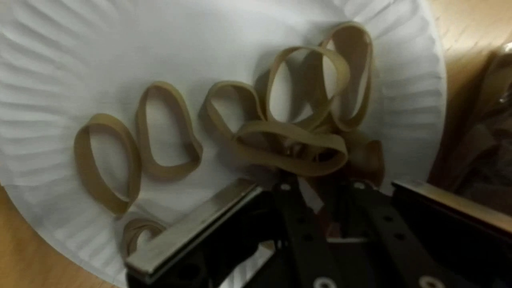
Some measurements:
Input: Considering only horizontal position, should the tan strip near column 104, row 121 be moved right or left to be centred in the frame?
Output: Right
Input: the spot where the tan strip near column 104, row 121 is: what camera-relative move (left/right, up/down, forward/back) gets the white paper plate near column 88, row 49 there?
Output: Right: 0.004 m, then down: 0.034 m, then forward: 0.007 m
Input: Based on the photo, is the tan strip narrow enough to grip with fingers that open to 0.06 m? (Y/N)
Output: Y
